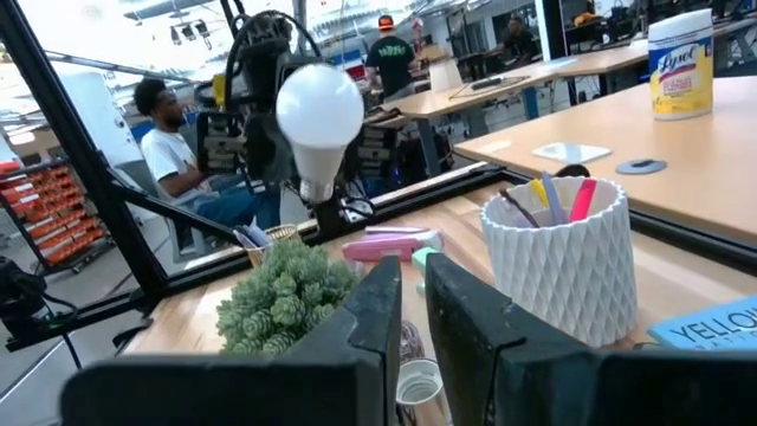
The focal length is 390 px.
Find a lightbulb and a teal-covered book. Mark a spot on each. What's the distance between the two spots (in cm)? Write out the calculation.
Lightbulb: pixel (319, 101), depth ≈ 24.8 cm
Teal-covered book: pixel (718, 329), depth ≈ 26.7 cm
Gap across the image ≈ 31.3 cm
Depth gap = 26.7 - 24.8 = 1.9 cm
Straight-line distance = √(gap across the image² + depth gap²) = √(31.3² + 1.9²) = 31.4 cm
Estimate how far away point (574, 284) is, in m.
0.30
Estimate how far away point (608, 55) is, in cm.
271.5
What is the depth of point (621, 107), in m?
1.12
